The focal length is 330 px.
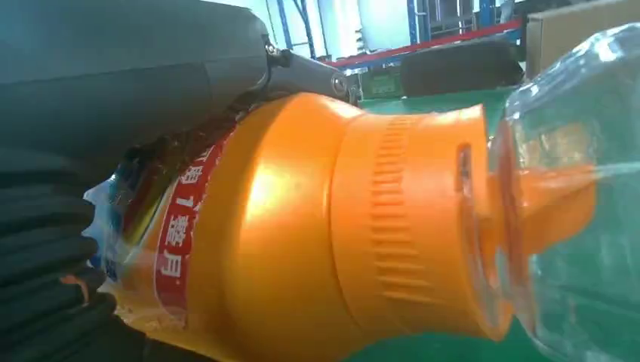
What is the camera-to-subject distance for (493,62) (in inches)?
28.03
